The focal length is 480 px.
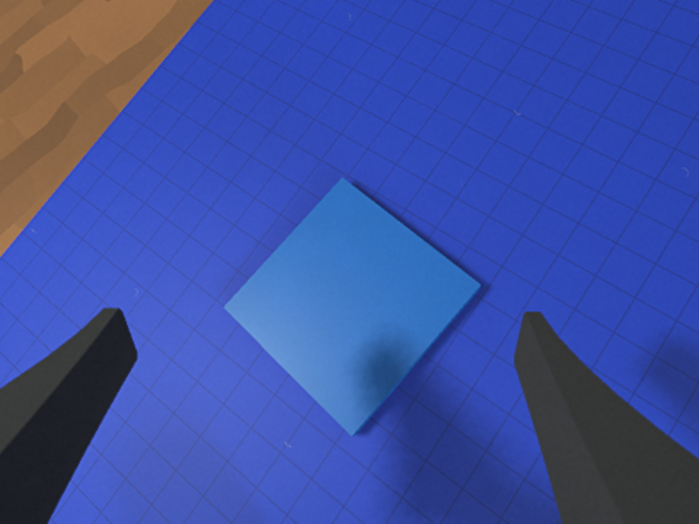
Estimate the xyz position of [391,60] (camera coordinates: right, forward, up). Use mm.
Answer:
(20, 230, 98)

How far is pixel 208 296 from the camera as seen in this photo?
217mm

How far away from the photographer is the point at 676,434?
0.162 m

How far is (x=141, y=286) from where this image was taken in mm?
225

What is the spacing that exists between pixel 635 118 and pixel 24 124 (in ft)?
1.016

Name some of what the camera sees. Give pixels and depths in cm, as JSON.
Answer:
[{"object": "tile", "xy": [351, 303], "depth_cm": 19.4}]

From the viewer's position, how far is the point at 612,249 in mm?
184

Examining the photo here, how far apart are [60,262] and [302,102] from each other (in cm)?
14.2

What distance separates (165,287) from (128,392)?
48 millimetres

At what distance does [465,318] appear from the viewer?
7.45 inches

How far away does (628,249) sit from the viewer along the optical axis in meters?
0.183

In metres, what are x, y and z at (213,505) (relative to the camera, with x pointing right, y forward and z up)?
(-0.054, 0.191, -0.096)

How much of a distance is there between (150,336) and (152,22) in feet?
0.583

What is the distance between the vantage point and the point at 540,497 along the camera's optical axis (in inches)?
6.55

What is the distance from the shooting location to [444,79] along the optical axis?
0.221 meters
